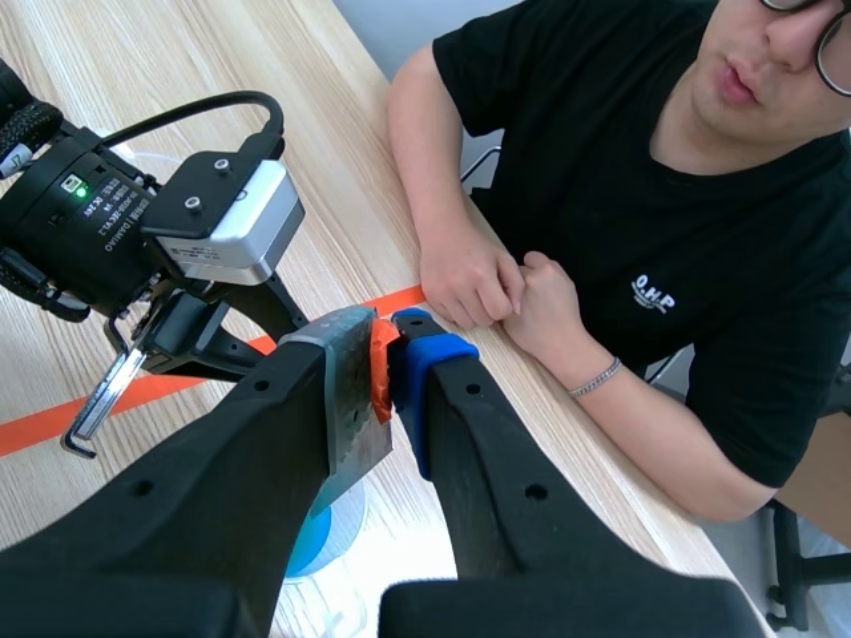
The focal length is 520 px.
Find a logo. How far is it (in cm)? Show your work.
Pixel: (648, 298)
Edge pixels: (633, 281), (666, 310)
Size in pixels = sqrt((666 - 633)^2 + (310 - 281)^2) = 44 px
Real size ≈ 4.8 cm
Depth = focal length * real size / size in pixels = 520 * 4.8 / 44 = 56.7 cm
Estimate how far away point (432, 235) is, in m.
0.554
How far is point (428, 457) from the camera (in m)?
0.108
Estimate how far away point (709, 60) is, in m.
0.411
